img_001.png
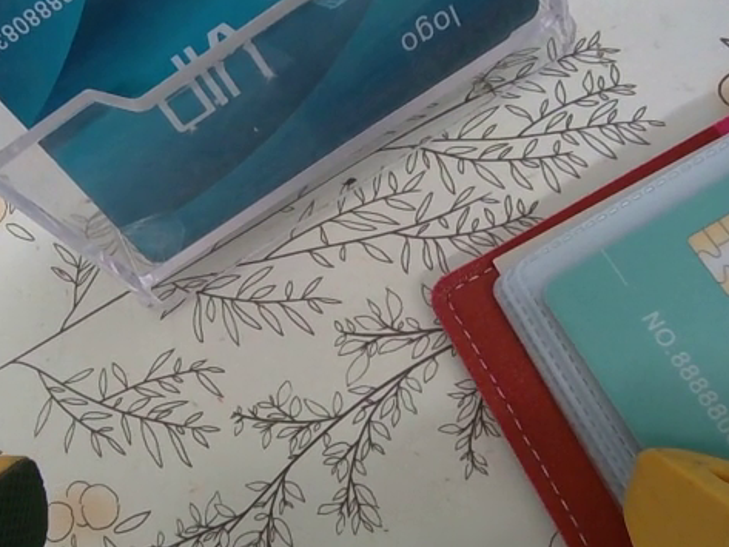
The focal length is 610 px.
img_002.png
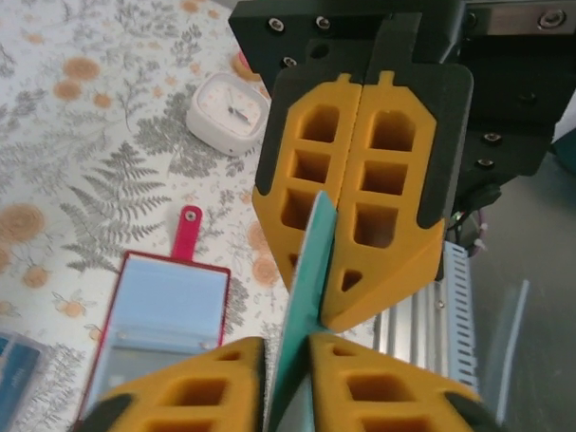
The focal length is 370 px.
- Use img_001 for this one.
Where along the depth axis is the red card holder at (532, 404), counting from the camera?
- Around 4.4 inches
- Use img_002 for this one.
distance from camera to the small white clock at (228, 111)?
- Around 17.7 inches
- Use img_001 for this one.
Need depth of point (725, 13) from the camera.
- Around 4.8 inches
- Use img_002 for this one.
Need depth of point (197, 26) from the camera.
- Around 22.2 inches
